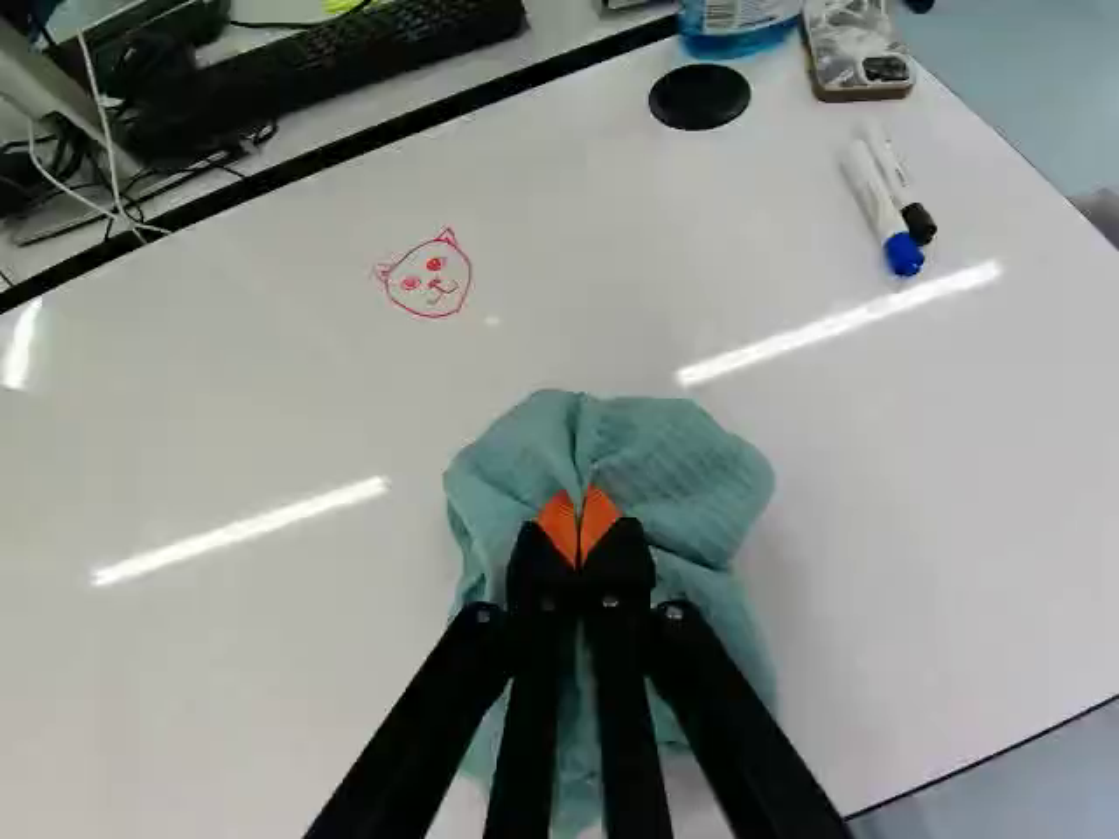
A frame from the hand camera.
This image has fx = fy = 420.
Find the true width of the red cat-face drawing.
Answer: I'd estimate 7 centimeters.
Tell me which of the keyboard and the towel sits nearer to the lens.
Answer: That's the towel.
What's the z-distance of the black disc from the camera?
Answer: Looks like 37 centimeters.
